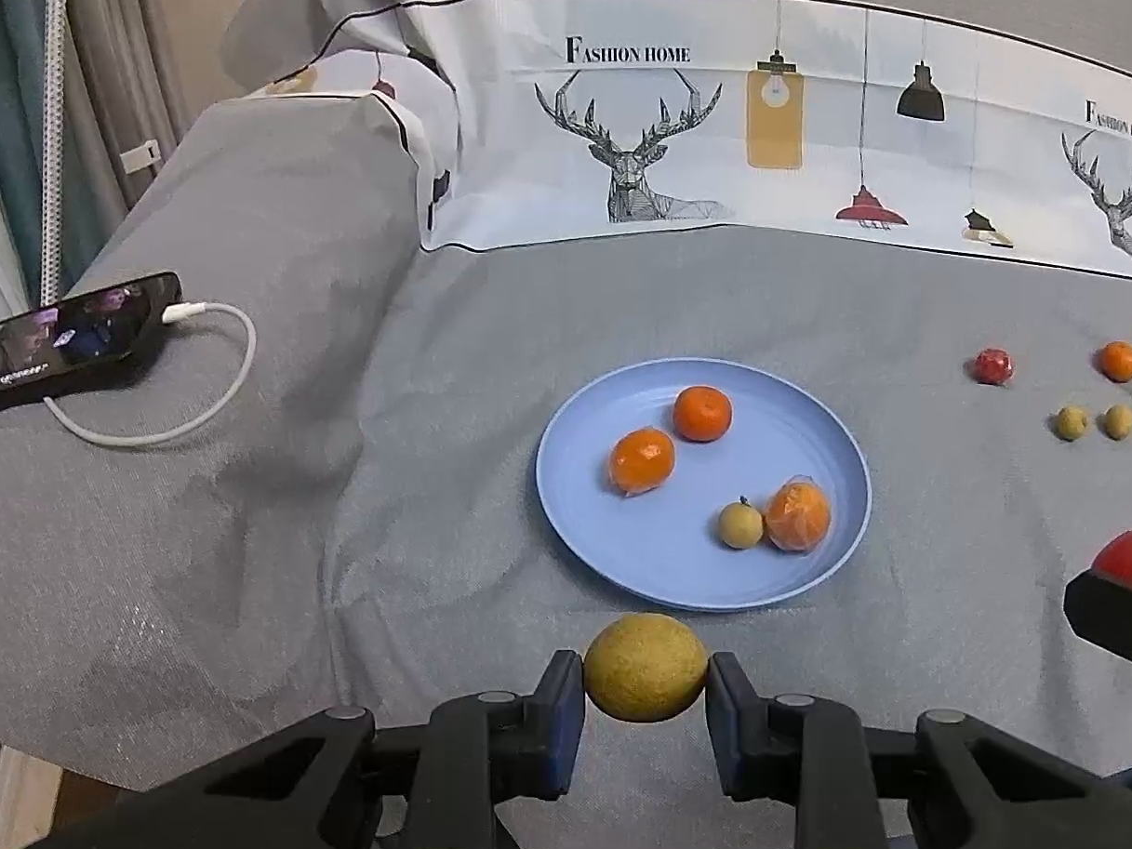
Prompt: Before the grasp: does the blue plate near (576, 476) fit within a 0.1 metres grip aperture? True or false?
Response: False

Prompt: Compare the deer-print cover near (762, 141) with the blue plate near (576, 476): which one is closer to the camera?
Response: blue plate

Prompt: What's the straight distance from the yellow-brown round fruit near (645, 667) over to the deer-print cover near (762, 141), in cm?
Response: 69.4

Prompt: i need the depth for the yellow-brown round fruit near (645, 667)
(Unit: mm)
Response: 139

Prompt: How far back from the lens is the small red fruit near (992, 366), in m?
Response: 0.507

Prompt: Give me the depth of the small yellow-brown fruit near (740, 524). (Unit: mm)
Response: 392

